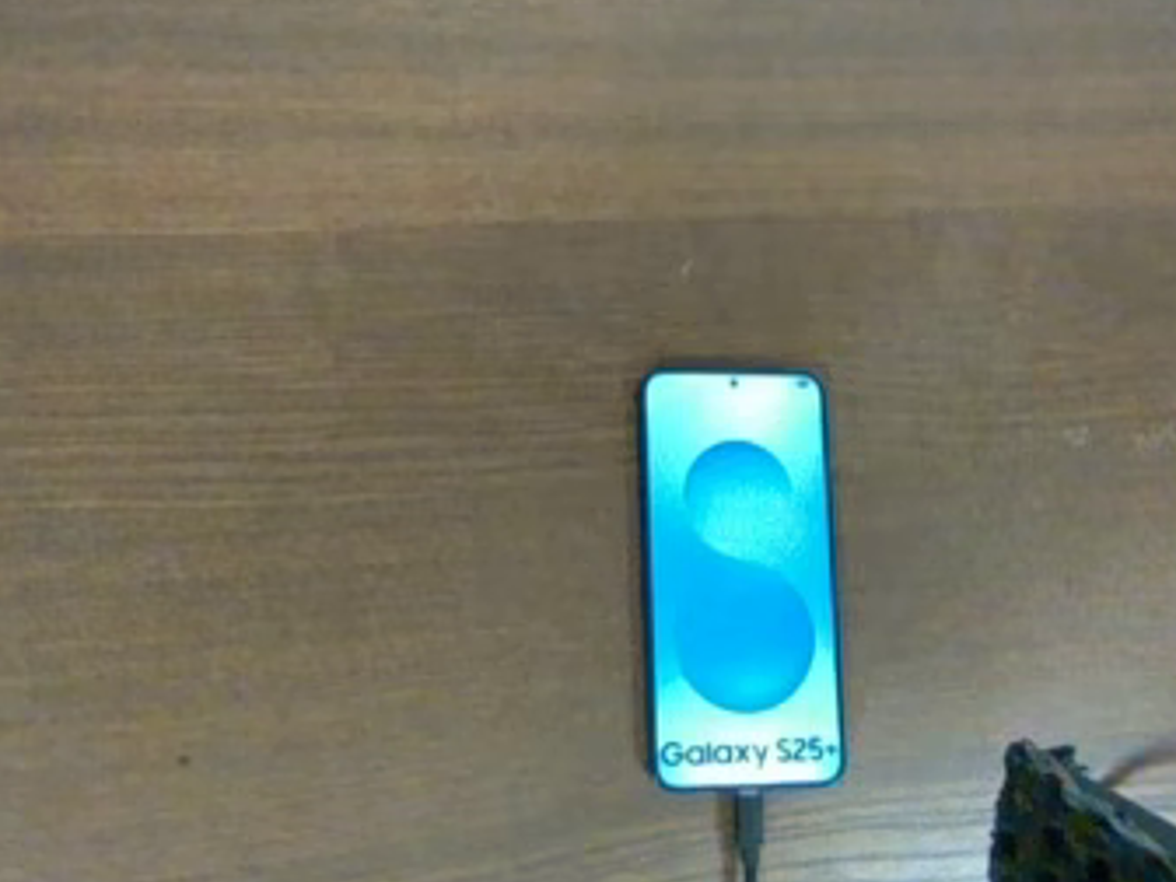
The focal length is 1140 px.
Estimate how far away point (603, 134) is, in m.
0.468
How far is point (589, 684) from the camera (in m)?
0.429
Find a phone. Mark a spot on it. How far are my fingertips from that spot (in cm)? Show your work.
Where the fingertips would meet: pixel (463, 814), depth ≈ 9.5 cm
Phone: pixel (740, 561), depth ≈ 43.5 cm
Ahead = object depth − fingertip depth = 43.5 − 9.5 = 34.0 cm
Right of the fingertips ≈ 10.2 cm
Down from the fingertips ≈ 2.3 cm
Straight-line distance = √(ahead² + right² + down²) = √(34.0² + 10.2² + 2.3²) = 35.6 cm
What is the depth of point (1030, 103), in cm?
50.5
